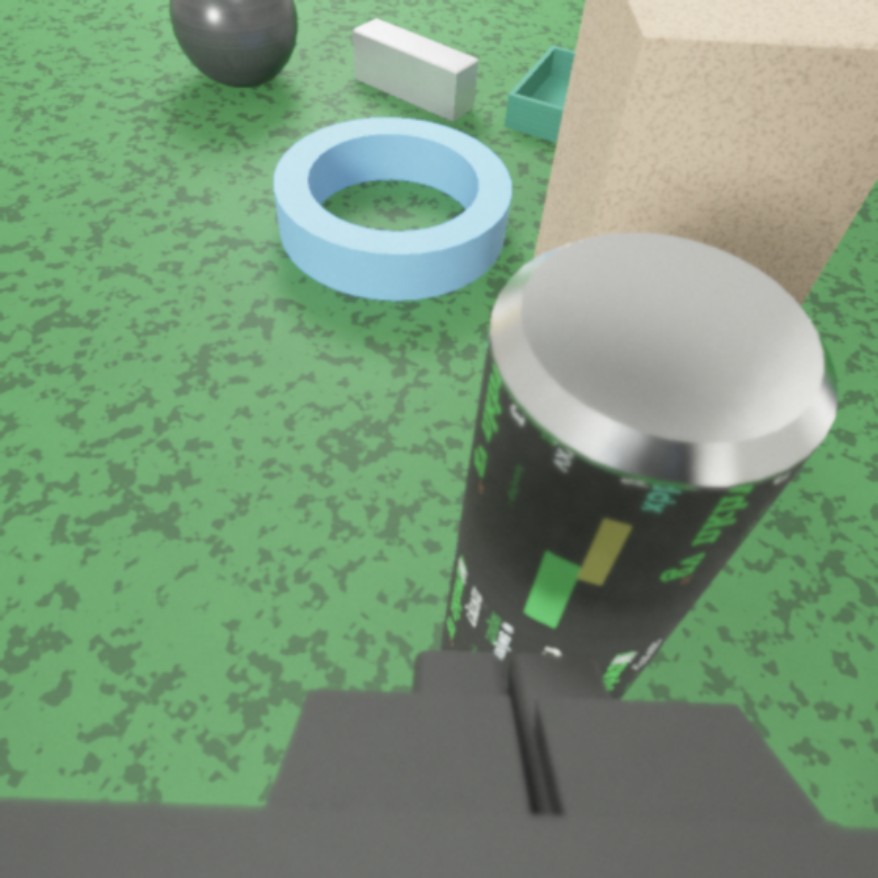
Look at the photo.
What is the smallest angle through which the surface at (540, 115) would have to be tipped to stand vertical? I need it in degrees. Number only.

0

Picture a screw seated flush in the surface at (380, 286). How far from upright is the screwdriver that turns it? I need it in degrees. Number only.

90

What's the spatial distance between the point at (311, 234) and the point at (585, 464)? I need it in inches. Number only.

9

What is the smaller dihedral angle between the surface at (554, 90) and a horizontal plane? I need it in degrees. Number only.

0

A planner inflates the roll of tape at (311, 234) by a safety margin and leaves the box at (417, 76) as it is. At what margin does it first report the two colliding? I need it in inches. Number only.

2

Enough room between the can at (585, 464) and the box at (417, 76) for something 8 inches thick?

Yes.

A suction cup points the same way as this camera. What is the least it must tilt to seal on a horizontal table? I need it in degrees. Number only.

38

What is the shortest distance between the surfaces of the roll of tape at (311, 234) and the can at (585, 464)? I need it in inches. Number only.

5

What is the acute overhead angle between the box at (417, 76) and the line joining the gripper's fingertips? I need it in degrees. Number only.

35

